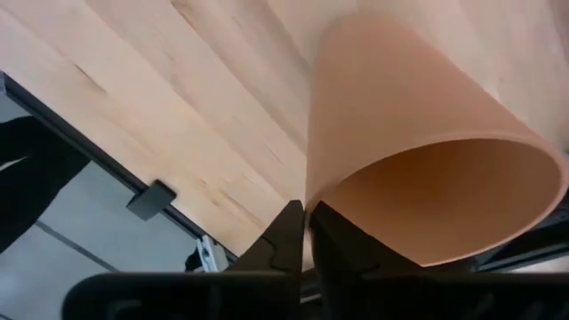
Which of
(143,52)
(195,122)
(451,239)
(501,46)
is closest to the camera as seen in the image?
(451,239)

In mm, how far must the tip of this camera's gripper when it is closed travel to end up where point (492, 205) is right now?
74

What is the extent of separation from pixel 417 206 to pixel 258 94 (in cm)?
13.5

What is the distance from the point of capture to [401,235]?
0.130 metres

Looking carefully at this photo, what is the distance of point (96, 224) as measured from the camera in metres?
1.376

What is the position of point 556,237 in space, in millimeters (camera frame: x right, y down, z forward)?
(232, 64, 242)

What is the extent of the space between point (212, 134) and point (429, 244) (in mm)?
180

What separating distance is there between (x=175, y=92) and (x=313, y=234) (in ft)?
0.582

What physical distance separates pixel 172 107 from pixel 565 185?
0.232 m

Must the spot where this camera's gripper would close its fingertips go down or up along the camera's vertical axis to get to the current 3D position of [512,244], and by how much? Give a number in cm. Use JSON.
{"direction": "down", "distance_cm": 5.6}

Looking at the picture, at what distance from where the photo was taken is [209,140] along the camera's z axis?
0.804 ft

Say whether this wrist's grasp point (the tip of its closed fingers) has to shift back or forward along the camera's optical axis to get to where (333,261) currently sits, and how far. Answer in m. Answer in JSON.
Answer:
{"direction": "back", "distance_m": 0.035}

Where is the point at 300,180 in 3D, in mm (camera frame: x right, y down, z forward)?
(15, 17, 260)

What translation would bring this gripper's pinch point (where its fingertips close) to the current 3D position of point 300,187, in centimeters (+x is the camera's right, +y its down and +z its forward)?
(0.6, 0.4, 15.5)

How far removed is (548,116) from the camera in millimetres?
202

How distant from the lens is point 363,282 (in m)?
0.056

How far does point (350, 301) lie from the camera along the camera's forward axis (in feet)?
0.206

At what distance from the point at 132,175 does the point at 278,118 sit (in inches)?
6.24

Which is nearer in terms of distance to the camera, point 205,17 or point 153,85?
point 205,17

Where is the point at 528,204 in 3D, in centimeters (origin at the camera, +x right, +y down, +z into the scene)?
(8.8, 1.5, 10.2)

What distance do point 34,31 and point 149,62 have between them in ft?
0.275

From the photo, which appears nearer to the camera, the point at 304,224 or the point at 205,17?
the point at 304,224

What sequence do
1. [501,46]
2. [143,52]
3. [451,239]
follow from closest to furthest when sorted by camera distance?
1. [451,239]
2. [501,46]
3. [143,52]

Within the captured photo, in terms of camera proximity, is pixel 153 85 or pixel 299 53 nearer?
pixel 299 53

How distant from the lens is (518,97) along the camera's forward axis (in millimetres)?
197

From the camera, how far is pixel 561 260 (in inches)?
10.15

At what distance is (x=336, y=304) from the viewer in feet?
0.238
